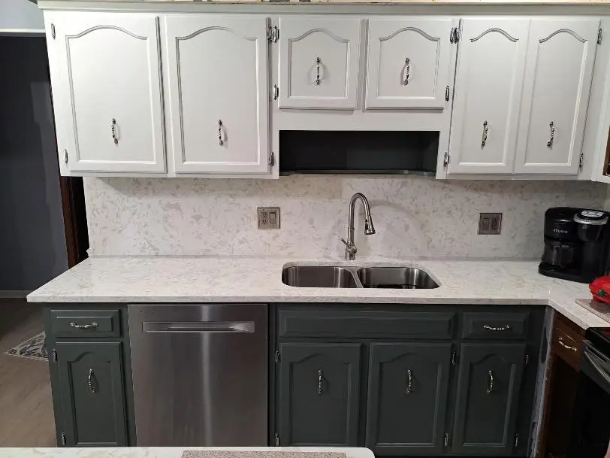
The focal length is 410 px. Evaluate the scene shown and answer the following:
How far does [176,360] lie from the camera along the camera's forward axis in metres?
1.88

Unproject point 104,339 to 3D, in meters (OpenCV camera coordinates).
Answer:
(-0.90, 0.50, 1.86)

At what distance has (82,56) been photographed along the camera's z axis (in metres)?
1.89

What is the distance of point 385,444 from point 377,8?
203cm

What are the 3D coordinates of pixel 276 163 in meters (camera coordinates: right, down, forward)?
(-0.14, -0.32, 2.04)

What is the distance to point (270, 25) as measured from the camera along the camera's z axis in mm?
1888

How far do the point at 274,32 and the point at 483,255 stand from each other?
167cm

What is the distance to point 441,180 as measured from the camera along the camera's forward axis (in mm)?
2346

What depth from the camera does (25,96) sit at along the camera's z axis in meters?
3.74

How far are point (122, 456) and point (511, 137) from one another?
2.00 meters

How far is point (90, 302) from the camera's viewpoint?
71.2 inches

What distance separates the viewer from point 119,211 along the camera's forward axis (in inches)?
92.4

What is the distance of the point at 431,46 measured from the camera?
6.24 feet

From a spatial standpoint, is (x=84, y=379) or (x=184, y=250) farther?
(x=184, y=250)

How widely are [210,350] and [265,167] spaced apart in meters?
0.90

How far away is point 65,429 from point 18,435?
57cm

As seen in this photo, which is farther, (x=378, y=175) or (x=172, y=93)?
(x=378, y=175)

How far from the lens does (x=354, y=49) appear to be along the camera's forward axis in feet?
6.25

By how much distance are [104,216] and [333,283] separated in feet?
4.45

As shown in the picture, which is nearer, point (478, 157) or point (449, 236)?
point (478, 157)

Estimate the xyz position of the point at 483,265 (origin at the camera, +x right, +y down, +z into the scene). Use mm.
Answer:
(996, 201, 2309)
